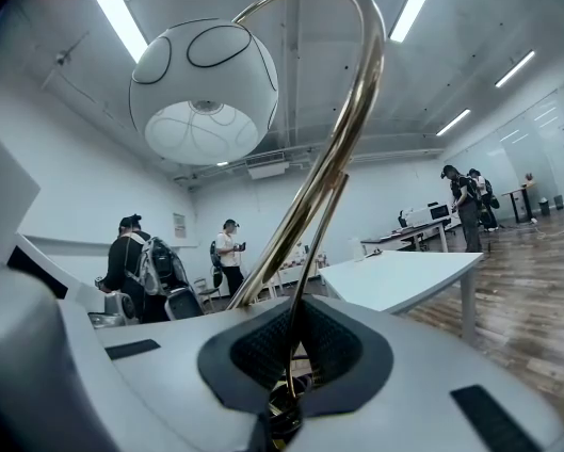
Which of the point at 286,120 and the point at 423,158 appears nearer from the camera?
the point at 286,120

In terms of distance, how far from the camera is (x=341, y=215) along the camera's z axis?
378.7 cm

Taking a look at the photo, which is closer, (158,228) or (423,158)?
(158,228)

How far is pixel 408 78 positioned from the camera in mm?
1856

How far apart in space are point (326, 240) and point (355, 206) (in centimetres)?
115.4

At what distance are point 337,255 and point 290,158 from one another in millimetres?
2527

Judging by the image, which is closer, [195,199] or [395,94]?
[395,94]

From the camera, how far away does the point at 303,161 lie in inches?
134.99

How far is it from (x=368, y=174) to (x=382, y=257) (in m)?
3.622

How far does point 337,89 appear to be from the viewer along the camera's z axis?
2295mm

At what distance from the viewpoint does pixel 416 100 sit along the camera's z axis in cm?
243.5

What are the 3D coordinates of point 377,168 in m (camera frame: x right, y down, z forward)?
(2.654, -1.581, 3.836)

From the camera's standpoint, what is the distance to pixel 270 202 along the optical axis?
3937mm

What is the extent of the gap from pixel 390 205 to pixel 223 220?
4.384 m

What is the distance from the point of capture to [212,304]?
3.222 metres

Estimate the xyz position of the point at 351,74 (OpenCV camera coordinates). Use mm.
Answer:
(1127, -2646, 1947)

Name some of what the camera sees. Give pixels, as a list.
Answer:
- thin dark strand [306,268]

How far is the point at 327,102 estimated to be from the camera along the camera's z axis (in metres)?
2.634
